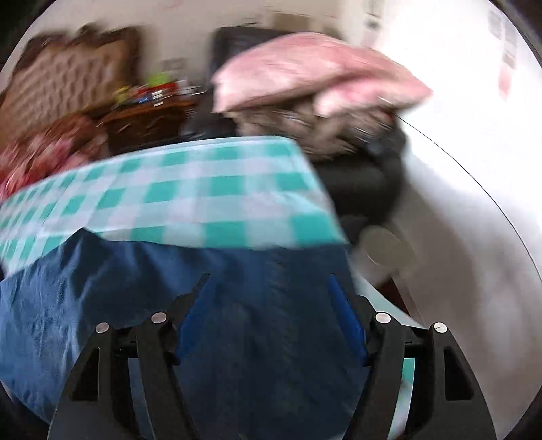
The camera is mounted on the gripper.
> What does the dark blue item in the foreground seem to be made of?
soft fabric
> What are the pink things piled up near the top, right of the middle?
pillows
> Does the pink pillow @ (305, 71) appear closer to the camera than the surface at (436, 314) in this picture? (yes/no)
yes
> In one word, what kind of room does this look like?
bedroom
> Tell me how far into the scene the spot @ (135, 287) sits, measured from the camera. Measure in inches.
about 7.0 in
